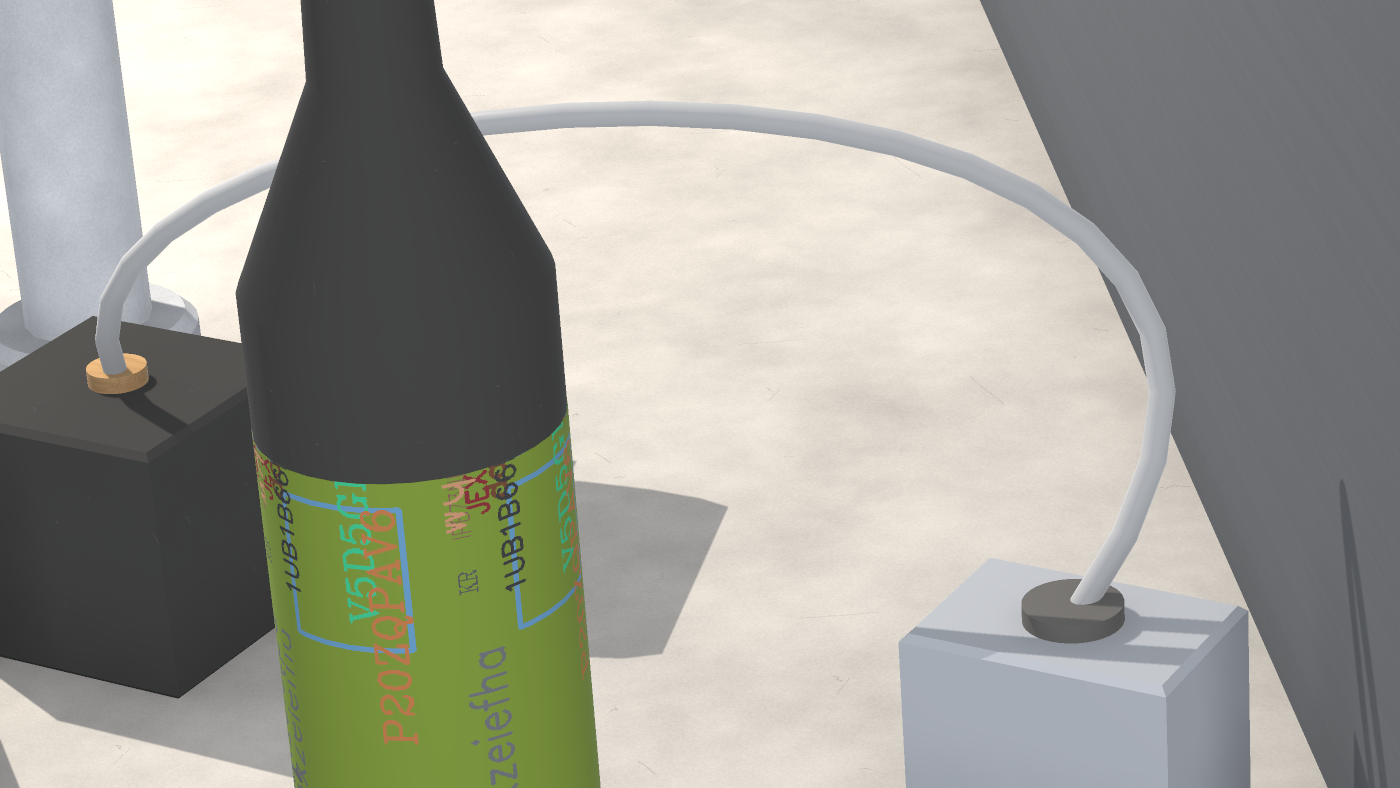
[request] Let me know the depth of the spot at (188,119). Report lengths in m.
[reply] 1.65 meters.
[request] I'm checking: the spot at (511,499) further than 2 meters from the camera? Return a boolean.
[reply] False
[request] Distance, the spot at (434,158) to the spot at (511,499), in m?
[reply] 0.08 meters.
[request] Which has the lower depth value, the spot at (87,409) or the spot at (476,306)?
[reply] The spot at (476,306).
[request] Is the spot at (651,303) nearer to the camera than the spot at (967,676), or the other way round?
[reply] The spot at (967,676).
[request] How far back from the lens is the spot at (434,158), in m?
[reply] 0.97 meters.
